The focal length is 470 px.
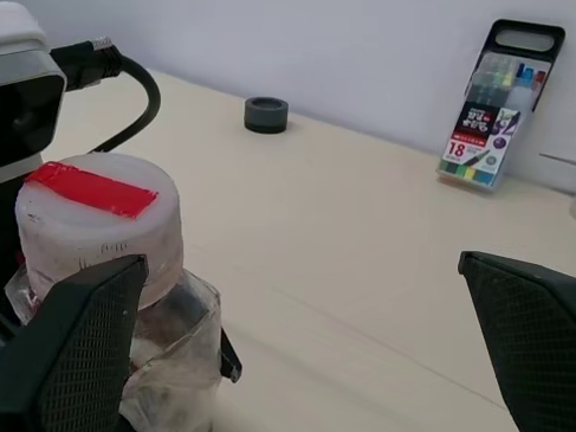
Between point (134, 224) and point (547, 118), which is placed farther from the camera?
point (547, 118)

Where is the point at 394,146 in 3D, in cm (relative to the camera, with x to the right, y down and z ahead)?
(15.2, -10.0, 68.1)

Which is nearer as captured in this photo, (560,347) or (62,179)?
(560,347)

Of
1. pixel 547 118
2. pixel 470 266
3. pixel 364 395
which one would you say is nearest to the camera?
pixel 470 266

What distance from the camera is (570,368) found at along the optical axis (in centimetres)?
7.0

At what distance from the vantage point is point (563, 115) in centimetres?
58.1

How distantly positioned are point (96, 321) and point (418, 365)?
28.4 cm

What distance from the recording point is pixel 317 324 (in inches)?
13.42

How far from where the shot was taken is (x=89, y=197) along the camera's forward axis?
12.5 cm

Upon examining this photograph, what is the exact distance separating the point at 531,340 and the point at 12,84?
0.464 feet

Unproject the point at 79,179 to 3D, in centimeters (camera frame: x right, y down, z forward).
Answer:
(-5.9, -1.0, 12.9)

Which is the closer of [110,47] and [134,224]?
[134,224]

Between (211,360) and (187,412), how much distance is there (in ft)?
0.063

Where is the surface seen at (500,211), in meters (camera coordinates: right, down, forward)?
(0.239, -0.005, 0.539)

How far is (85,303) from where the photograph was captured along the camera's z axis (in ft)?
0.231

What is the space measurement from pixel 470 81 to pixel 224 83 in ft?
1.396

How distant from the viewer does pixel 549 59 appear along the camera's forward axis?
553mm

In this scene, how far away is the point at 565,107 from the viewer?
22.73 inches

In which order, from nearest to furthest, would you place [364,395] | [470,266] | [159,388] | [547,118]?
[470,266] < [159,388] < [364,395] < [547,118]

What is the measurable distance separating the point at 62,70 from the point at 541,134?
1.955 feet

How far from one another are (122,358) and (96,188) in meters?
0.061

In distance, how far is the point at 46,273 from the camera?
122 millimetres

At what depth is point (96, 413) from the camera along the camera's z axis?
70 millimetres
